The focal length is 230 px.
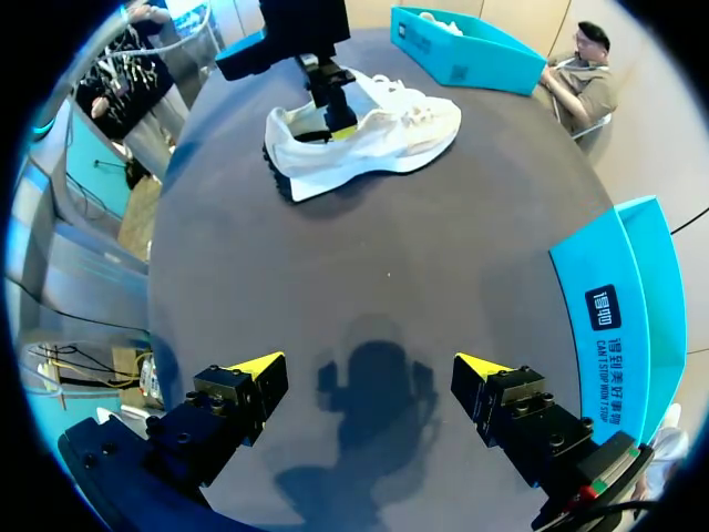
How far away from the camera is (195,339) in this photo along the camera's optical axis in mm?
248

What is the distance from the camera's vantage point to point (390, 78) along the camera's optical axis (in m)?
0.382

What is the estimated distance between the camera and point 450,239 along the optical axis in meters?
0.279

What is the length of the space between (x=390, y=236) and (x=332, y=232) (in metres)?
0.071

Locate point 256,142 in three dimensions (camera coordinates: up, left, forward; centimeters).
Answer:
(23.2, 20.4, 33.4)

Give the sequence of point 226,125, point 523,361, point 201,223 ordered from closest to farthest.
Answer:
point 523,361 < point 201,223 < point 226,125

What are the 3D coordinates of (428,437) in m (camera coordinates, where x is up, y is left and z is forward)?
(-0.193, -0.067, 0.217)

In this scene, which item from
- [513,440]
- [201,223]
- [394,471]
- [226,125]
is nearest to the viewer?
[513,440]

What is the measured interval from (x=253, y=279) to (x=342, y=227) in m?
0.132

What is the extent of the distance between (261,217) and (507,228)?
34.3 cm

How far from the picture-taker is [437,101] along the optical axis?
0.271m

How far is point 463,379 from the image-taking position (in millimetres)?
96

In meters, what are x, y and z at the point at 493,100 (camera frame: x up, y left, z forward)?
(0.392, -0.280, 0.368)

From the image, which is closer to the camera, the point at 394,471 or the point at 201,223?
the point at 394,471

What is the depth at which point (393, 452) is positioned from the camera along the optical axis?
213 mm

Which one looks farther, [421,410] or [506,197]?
[506,197]

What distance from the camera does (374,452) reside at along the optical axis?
0.213 m

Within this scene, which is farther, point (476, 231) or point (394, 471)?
point (476, 231)

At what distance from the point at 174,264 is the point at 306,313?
0.249 meters

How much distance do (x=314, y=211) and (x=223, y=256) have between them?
0.144 m

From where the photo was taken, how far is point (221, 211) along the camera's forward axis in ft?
0.976

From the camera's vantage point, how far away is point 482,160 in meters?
0.314

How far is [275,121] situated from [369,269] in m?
0.201
